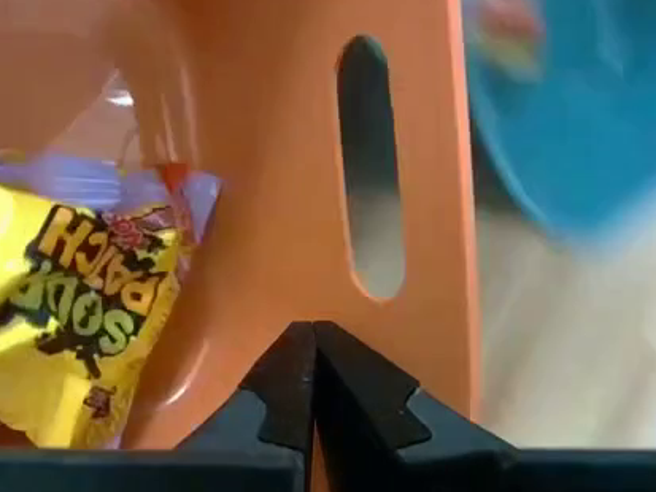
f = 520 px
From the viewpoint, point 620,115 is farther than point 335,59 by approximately 15 cm.
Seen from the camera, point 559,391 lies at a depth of 25 cm.
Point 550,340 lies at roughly 24 cm from the camera.
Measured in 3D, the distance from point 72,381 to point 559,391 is 22 cm.
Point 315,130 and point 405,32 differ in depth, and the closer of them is point 405,32.
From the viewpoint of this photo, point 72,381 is 10 cm away.
